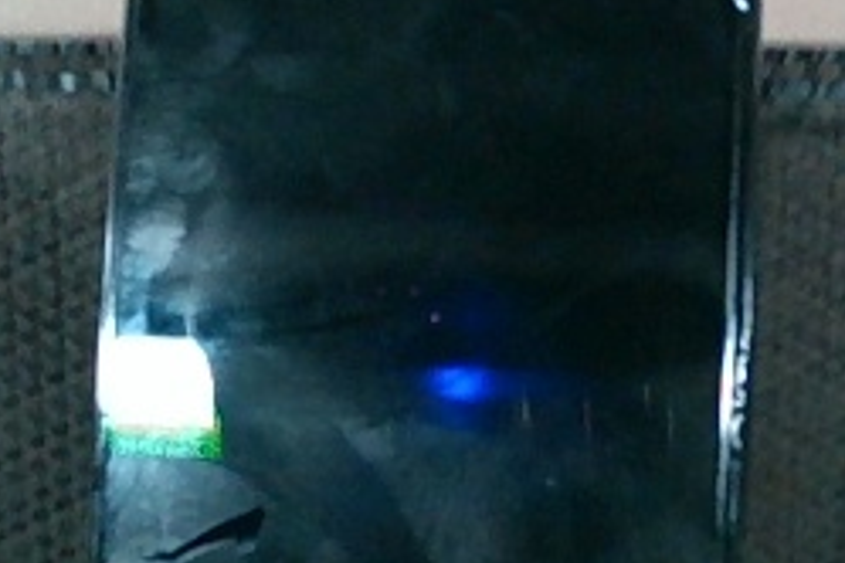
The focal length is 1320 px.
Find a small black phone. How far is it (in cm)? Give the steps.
Position in the image: (422, 347)
Endpoints: (103, 312), (747, 341)
Span in the image = sqrt((747 - 103)^2 + (341 - 312)^2) = 645 px
True span: about 7.0 cm
Distance from the camera = focal length * true span / span in the image = 1320 * 7.0 / 645 = 14.3 cm
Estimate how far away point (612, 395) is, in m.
0.142
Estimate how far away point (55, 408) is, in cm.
23.4
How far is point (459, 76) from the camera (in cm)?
14.5
